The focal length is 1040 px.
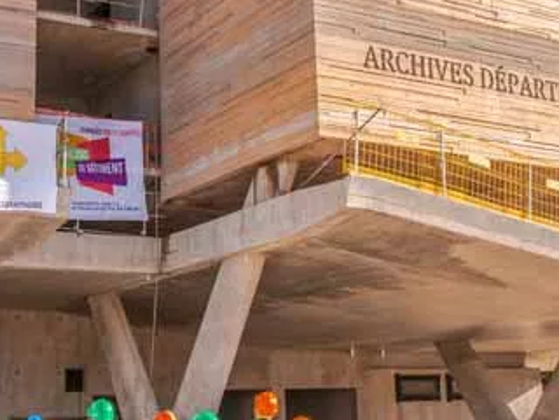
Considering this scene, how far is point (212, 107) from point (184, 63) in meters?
1.79

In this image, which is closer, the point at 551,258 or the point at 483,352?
the point at 551,258

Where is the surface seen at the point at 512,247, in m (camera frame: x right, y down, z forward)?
(4.10, 0.67, 18.78)

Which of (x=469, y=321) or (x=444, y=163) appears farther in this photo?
(x=469, y=321)

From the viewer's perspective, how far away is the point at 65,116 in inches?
804

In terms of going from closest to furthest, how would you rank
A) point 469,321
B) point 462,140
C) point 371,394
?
point 462,140, point 469,321, point 371,394

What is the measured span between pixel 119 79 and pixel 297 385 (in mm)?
12172

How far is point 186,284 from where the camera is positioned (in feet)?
75.6

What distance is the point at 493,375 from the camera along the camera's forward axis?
38050mm

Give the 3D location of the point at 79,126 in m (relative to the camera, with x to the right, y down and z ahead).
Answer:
(-4.09, -1.69, 21.07)

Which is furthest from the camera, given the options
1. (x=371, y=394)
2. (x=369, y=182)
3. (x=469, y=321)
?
(x=371, y=394)

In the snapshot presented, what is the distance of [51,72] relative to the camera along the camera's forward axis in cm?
2619

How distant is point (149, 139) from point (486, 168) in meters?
7.88

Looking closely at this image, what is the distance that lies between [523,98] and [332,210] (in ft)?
21.5

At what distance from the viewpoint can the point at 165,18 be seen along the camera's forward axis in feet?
77.5

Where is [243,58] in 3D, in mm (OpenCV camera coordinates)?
(-717, -2953, 20464)

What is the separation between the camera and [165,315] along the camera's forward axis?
27.3 m

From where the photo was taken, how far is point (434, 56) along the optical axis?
20.1 meters

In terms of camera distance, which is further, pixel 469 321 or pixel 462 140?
pixel 469 321

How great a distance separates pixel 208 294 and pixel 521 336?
10734mm

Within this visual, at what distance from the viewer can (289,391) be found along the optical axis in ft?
111

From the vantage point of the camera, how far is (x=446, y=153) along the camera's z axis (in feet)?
64.9

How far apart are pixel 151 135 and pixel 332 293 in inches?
215
